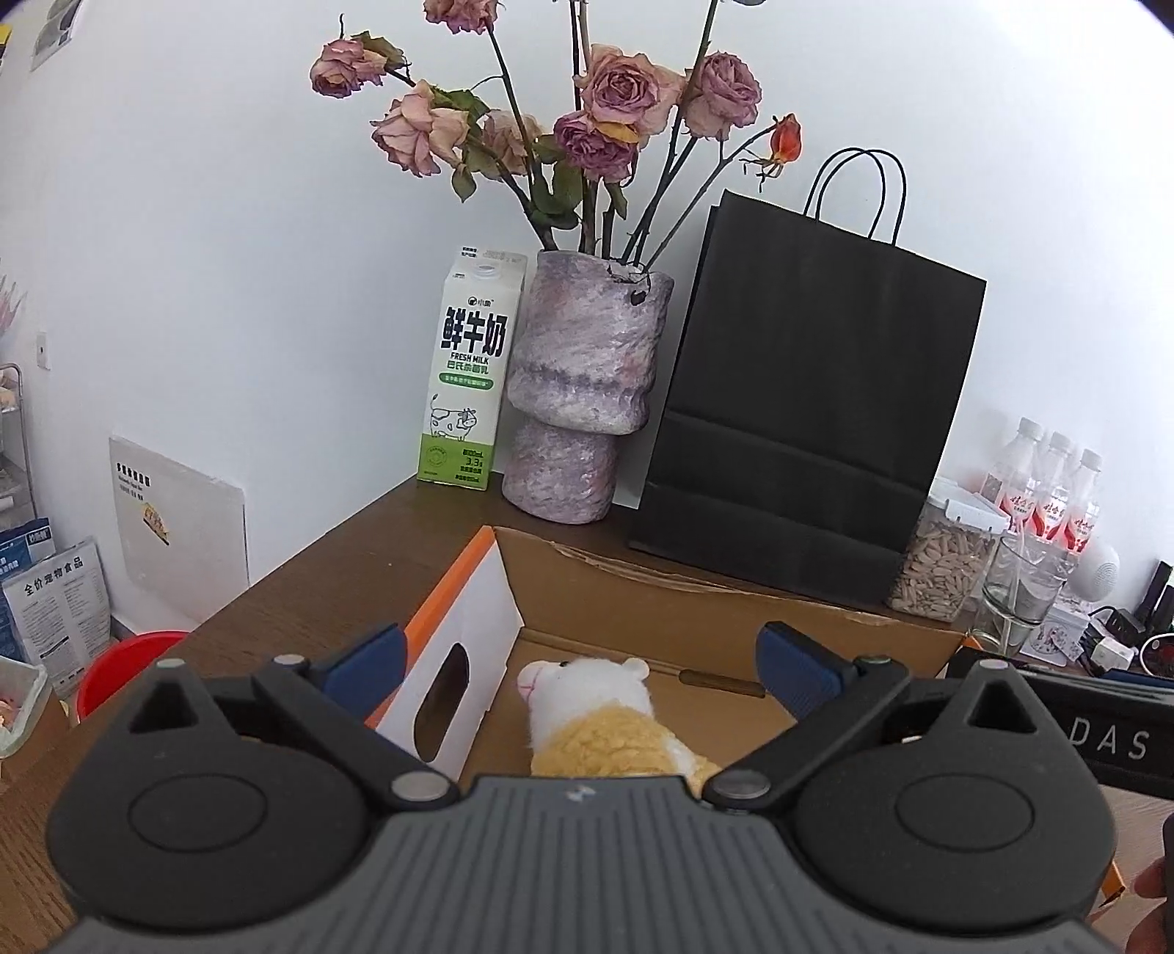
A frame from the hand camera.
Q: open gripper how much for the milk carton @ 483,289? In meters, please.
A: 0.07 m
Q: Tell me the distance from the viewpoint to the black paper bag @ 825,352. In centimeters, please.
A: 43 cm
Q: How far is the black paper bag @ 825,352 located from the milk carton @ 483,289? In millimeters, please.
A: 314 mm
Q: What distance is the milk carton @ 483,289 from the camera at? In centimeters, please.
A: 48 cm
